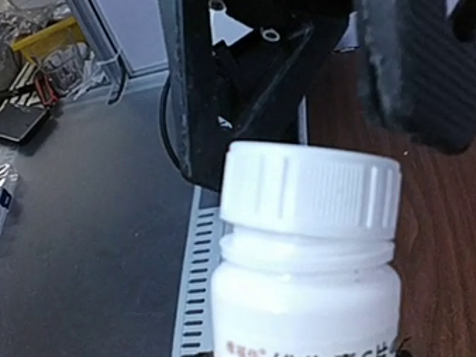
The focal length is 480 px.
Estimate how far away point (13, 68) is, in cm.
84.6
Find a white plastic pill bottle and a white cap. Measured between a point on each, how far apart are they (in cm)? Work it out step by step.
White plastic pill bottle: pixel (304, 287), depth ≈ 6.5 cm
White cap: pixel (304, 191), depth ≈ 6.7 cm
Gap across the image ≈ 1.4 cm
Depth gap = 6.7 - 6.5 = 0.2 cm
Straight-line distance = sqrt(gap across the image^2 + depth gap^2) = sqrt(1.4^2 + 0.2^2) = 1.4 cm
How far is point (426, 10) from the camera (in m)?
0.062
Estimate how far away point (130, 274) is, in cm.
44.9
